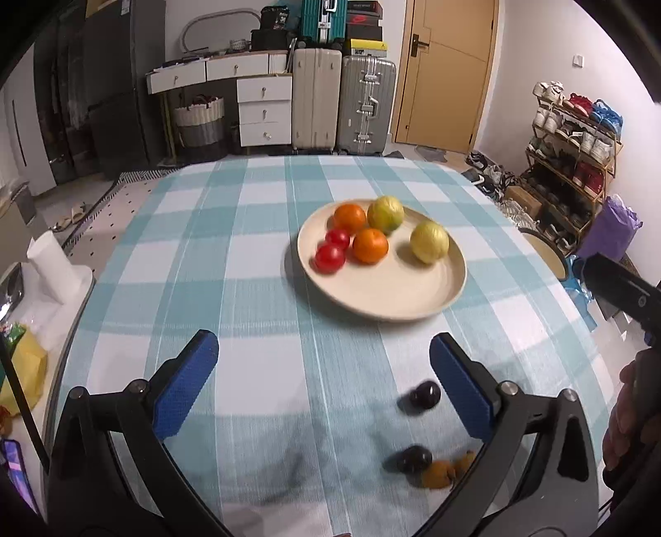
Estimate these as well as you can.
Q: Locate the cream plate and estimate the distance from the camera (cm).
A: (396, 289), 29.0 cm
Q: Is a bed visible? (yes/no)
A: no
